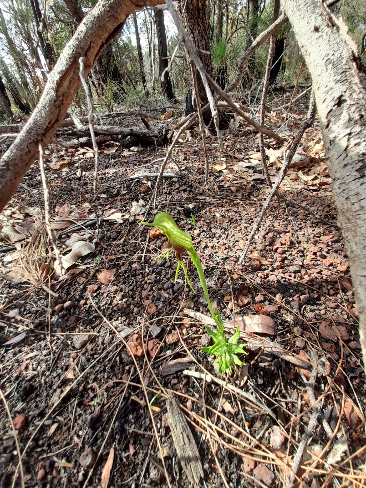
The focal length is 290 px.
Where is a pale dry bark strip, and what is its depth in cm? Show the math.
Location: (90, 122)
Endpoints: (82, 57), (96, 192)
Size in the image = √((96 - 82)² + (192 - 57)²) = 136 px
True size ≈ 20.7 cm
Depth = focal length × true size / size in the image = 290 × 20.7 / 136 = 44.1 cm
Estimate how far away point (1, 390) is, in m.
0.461
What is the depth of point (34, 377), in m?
0.469
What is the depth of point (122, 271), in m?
0.623
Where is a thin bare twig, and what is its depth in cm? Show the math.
Location: (282, 170)
Endpoints: (240, 263), (313, 92)
Size in the image = √((313 - 240)² + (263 - 92)²) = 186 px
True size ≈ 34.7 cm
Depth = focal length × true size / size in the image = 290 × 34.7 / 186 = 54.1 cm
